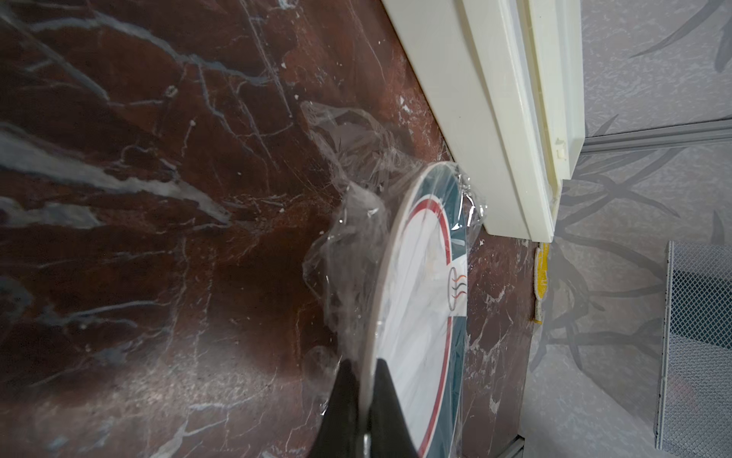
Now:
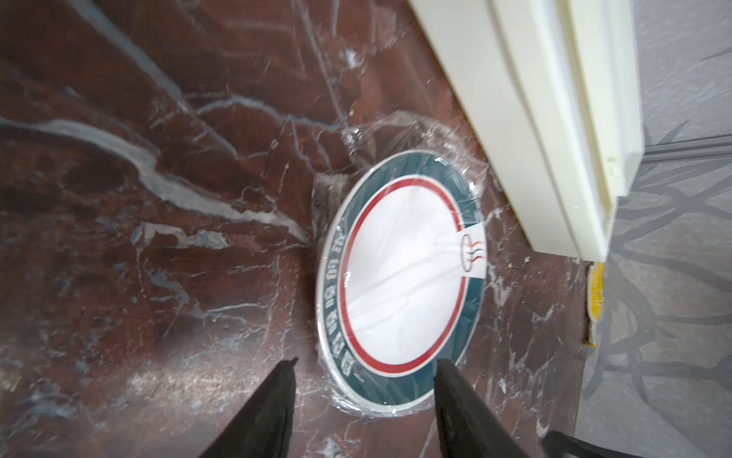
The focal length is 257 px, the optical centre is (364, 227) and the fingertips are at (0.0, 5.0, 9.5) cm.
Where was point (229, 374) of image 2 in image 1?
[113, 396]
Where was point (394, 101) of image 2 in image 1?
[339, 60]
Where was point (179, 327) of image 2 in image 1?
[19, 340]
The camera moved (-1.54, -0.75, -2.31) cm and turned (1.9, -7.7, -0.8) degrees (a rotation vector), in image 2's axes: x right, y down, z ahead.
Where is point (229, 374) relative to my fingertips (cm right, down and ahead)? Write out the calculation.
Match in image 1: (113, 396)
Lens distortion: small
Corrected for the turn = (113, 396) rotated by (-1.9, 7.7, 0.8) degrees = (167, 386)
Parallax in x = 167 - 229 = -62 px
Pixels from centre = 167 - 364 = -197 px
Depth = (focal length * move right - pixels from centre * move ahead) / parallax = (257 * (-1.54) - (-197) * (-2.31)) / (-62) = (-395.78 - 455.07) / (-62) = -850.85 / (-62) = 13.7 cm
Right of the camera ≈ -7.2 cm
Down from the camera ≈ 7.4 cm
From the fingertips = (right, down, depth) - fingertips = (-7.2, 7.4, 13.7) - (0.0, 5.0, 9.5) = (-7.2, 2.4, 4.2) cm
Would closing now pinch that exact spot? no
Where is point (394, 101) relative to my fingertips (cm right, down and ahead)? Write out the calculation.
Match in image 1: (339, 60)
Lens distortion: small
Corrected for the turn = (339, 60) rotated by (-1.9, 7.7, 0.8) degrees = (376, 72)
Parallax in y = 72 - 101 = -29 px
Pixels from centre = 72 - 227 = -155 px
Depth = (focal length * move down - pixels from centre * move ahead) / parallax = (257 * (-0.75) - (-155) * (-2.31)) / (-29) = (-192.75 - 358.05) / (-29) = -550.8 / (-29) = 19.0 cm
Right of the camera ≈ 2.3 cm
Down from the camera ≈ -8.7 cm
From the fingertips = (right, down, depth) - fingertips = (2.3, -8.7, 19.0) - (0.0, 5.0, 9.5) = (2.3, -13.7, 9.5) cm
Would closing now pinch that exact spot? no
